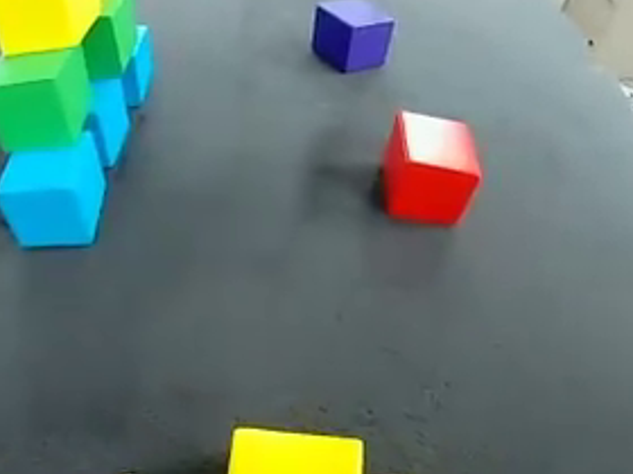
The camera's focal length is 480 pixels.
which farther point (297, 199) vs point (299, 317) - Point (297, 199).
measured distance point (412, 202) to point (360, 98) - 8.3cm.
point (62, 321) observed depth - 14.0cm.
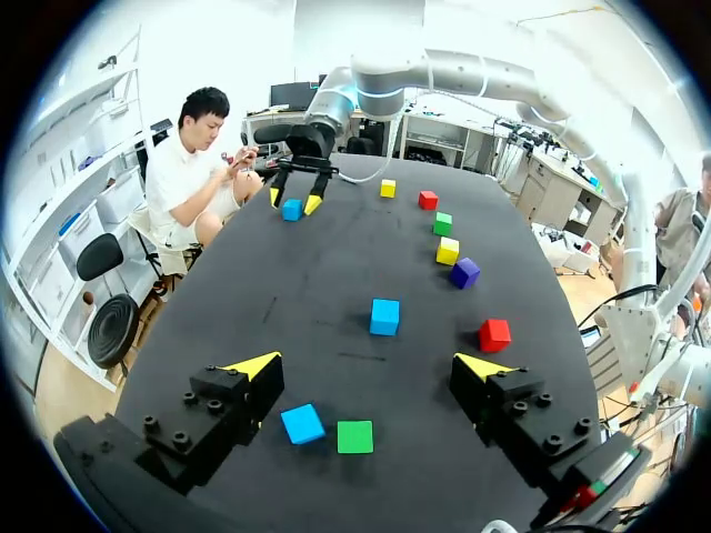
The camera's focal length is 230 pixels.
which farther point (240, 378) vs the green cube at (356, 438) - The green cube at (356, 438).
measured distance point (430, 376) to point (367, 130) - 248.3cm.
point (367, 130) observed depth - 213.5cm.
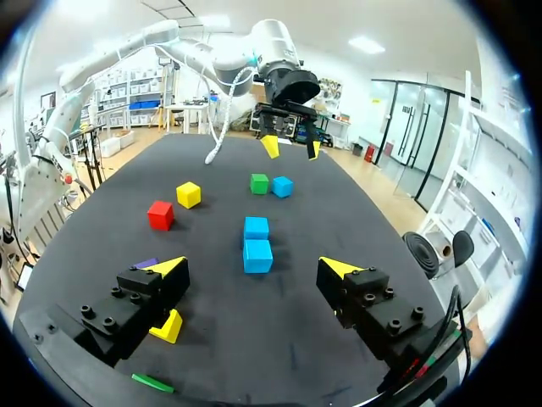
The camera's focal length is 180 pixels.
which farther the yellow cube at (168, 327) vs point (301, 264) - Point (301, 264).
measured distance the yellow cube at (168, 327) to point (301, 264) - 18.1cm.
point (271, 204) observed depth - 33.6cm.
